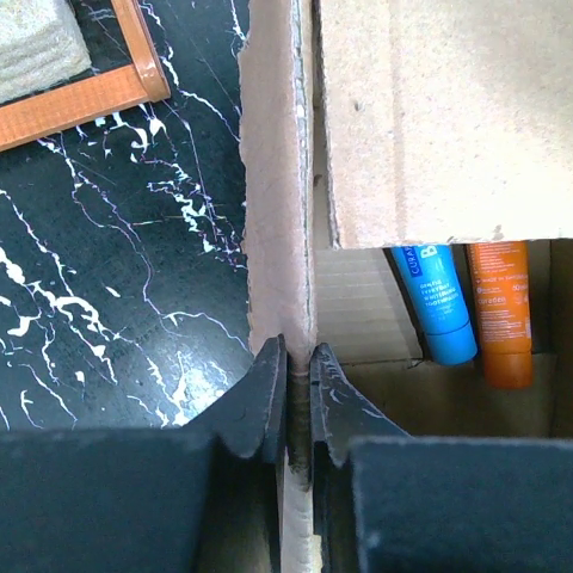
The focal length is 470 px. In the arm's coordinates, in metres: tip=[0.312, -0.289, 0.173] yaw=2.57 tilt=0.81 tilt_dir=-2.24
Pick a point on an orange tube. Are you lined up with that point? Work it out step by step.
Orange tube: at (503, 313)
Going straight down, the gripper lands at: (275, 305)
Offset right in the image: about 0.138 m
Offset up in the image: about 0.000 m
Image right, in the arm's axes = (cos(yaw), sin(yaw)) = (cos(2.57), sin(2.57)) = (-0.841, 0.541)
Image up, in the arm's axes = (-sin(yaw), cos(yaw)) = (-0.541, -0.841)
Move = offset right * image right + offset up * image up = 0.138 * (-0.841, 0.541) + 0.000 * (-0.541, -0.841) = (-0.116, 0.075) m
Target = tip + move = (0.312, -0.289) + (-0.116, 0.075) = (0.196, -0.214) m
Distance to move = sqrt((-0.116)^2 + 0.075^2) = 0.138 m
Lined up (within 0.02 m)? 0.138 >= 0.02, so no
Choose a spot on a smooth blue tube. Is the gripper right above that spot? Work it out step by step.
Smooth blue tube: at (437, 306)
Going straight down, the gripper lands at: (275, 305)
Offset right in the image: about 0.098 m
Offset up in the image: about 0.003 m
Image right, in the arm's axes = (cos(yaw), sin(yaw)) = (cos(2.57), sin(2.57)) = (-0.841, 0.541)
Image up, in the arm's axes = (-sin(yaw), cos(yaw)) = (-0.541, -0.841)
Move = offset right * image right + offset up * image up = 0.098 * (-0.841, 0.541) + 0.003 * (-0.541, -0.841) = (-0.084, 0.050) m
Target = tip + move = (0.312, -0.289) + (-0.084, 0.050) = (0.228, -0.239) m
Distance to move = sqrt((-0.084)^2 + 0.050^2) = 0.098 m
Lined up (within 0.02 m)? 0.098 >= 0.02, so no
